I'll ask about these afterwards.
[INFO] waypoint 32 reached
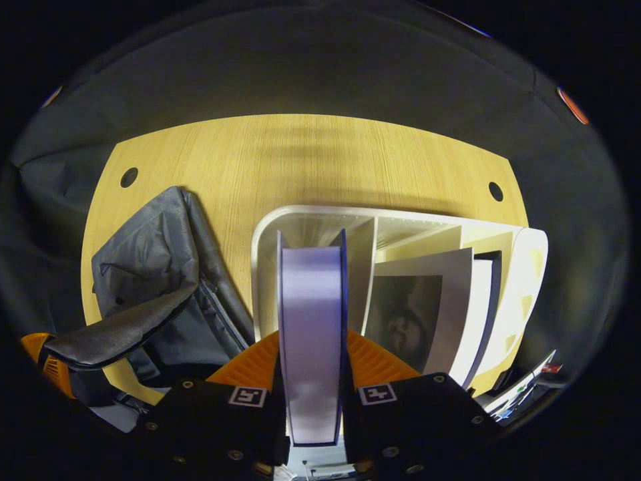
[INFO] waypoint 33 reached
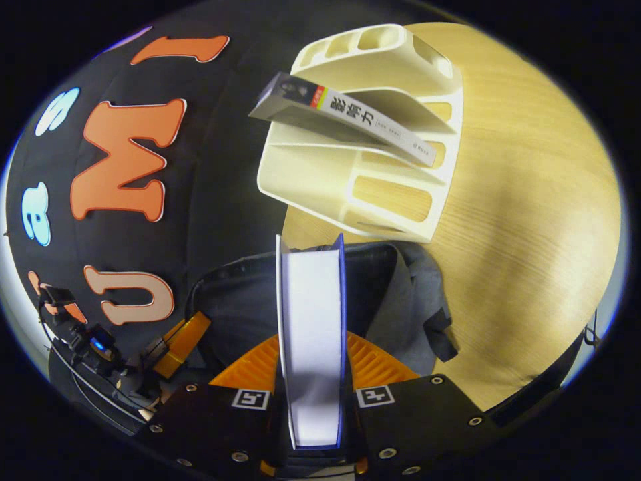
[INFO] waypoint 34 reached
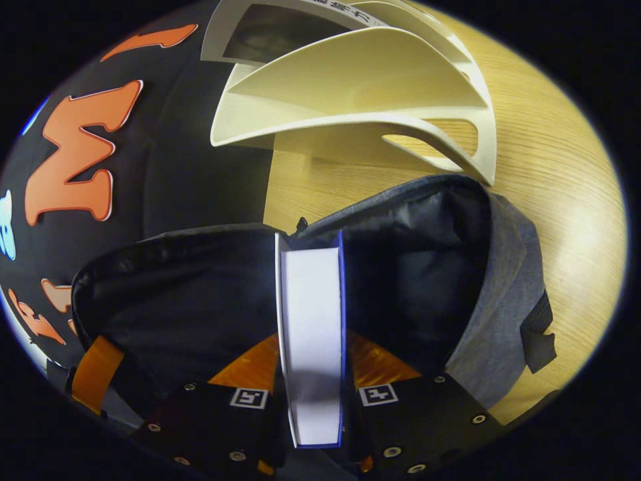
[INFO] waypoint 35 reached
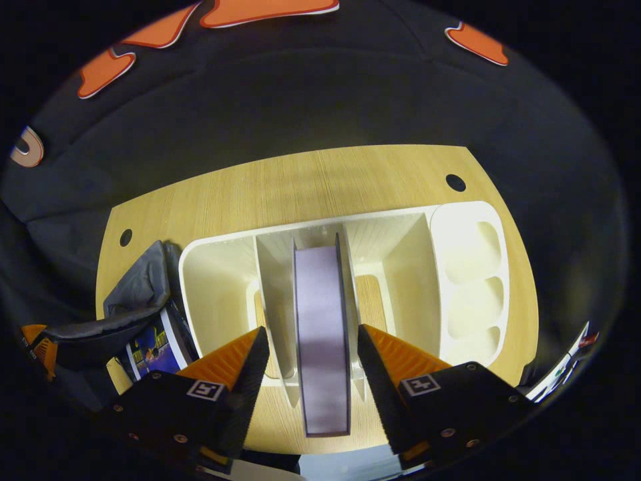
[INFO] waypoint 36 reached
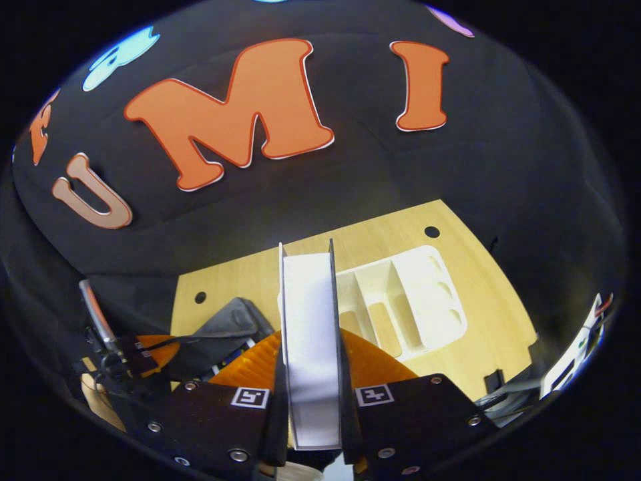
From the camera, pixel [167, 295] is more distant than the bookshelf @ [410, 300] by 450mm.
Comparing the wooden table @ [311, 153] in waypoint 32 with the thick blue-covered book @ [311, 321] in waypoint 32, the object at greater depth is the wooden table.
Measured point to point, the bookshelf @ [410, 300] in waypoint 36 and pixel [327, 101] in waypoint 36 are 483mm apart.
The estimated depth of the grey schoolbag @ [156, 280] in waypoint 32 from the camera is 284mm.
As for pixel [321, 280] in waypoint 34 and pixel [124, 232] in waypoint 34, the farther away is pixel [124, 232] in waypoint 34.
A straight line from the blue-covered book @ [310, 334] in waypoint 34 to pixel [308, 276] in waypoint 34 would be 34mm long.
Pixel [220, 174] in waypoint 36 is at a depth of 432mm.
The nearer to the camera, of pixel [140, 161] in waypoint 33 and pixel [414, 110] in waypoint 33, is pixel [414, 110] in waypoint 33.
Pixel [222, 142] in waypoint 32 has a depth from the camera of 371mm.
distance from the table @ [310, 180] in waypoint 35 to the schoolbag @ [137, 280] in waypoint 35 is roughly 468mm
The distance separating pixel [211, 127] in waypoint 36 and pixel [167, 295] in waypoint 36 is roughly 937mm.
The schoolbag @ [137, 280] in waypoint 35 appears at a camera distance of 339mm.
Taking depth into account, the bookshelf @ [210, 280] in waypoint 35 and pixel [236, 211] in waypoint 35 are 219mm apart.
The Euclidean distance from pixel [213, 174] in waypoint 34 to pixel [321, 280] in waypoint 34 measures 470mm.
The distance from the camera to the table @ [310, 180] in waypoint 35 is 430mm.
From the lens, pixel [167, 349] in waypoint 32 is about 264mm away.
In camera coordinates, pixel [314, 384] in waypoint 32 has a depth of 98mm.
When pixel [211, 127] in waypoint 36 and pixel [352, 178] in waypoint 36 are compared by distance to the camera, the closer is pixel [211, 127] in waypoint 36.
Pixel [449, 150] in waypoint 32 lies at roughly 395mm from the camera.
